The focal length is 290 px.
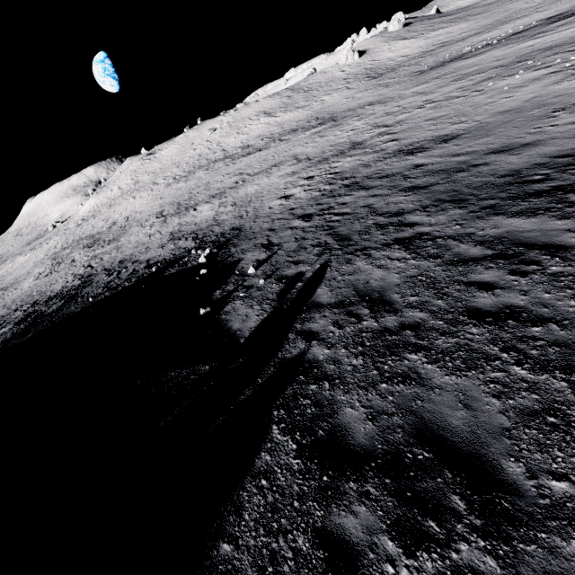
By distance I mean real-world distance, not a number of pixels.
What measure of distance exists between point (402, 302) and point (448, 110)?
20.6m

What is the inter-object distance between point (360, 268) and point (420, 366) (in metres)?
4.06

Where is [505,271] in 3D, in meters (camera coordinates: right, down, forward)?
(5.01, -0.36, 6.61)

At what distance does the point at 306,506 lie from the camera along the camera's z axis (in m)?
3.94

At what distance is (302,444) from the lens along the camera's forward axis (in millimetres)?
4719

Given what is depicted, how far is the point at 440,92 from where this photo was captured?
2538 cm

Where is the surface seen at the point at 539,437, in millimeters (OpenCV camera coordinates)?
(3289, 1952, 3752)

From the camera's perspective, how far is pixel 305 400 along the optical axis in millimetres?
5434

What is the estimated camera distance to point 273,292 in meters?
9.30

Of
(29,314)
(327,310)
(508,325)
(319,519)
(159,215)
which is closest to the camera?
(319,519)

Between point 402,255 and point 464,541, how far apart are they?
6.73m

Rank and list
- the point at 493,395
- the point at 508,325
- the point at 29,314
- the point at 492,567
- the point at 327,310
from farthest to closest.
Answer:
the point at 29,314, the point at 327,310, the point at 508,325, the point at 493,395, the point at 492,567

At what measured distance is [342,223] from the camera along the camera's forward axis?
1228 centimetres

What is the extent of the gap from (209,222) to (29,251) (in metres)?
69.7

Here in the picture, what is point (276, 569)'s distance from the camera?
3.48m

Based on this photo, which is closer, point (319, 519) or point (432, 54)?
point (319, 519)

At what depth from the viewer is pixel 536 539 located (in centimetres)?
301

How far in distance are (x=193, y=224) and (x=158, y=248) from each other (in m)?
3.86

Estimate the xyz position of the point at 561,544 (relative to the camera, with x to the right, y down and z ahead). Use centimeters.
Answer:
(278, 261, 293)

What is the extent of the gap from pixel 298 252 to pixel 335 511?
861cm

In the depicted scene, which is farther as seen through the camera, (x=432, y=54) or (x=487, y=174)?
(x=432, y=54)

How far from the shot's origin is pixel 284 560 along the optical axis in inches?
139

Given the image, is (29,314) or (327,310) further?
(29,314)
